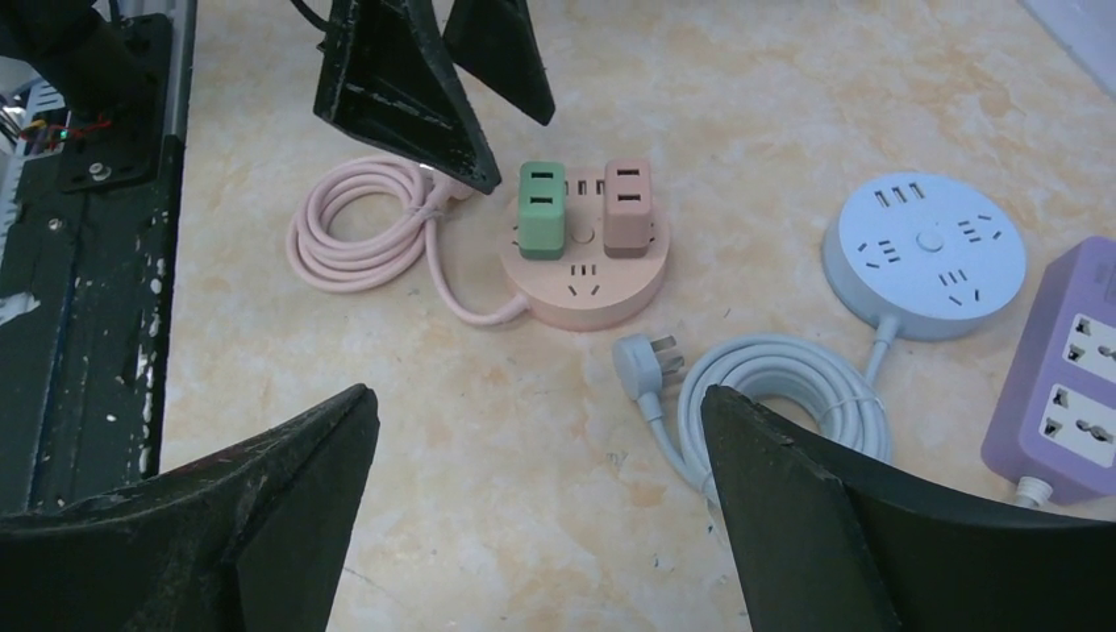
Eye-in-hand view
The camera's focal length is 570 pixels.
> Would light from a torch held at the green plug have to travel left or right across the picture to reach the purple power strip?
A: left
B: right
B: right
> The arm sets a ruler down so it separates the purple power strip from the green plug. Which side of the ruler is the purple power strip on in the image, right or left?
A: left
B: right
B: right
